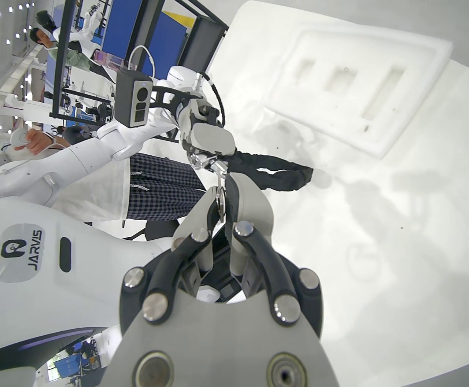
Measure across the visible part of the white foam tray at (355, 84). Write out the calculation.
Real size ≈ 22.0 cm
Opposite edges: (330, 135), (378, 27)
Apparent size = √((378 - 330)² + (135 - 27)²) = 118 px
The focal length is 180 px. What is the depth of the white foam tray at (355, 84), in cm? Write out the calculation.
Depth = focal length × real size / apparent size = 180 × 22.0 / 118 = 33.6 cm
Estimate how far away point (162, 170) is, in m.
0.939
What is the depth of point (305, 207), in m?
0.419
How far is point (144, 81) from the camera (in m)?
0.217
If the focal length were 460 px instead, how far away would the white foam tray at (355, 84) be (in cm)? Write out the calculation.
Depth = focal length × real size / apparent size = 460 × 22.0 / 118 = 85.8 cm
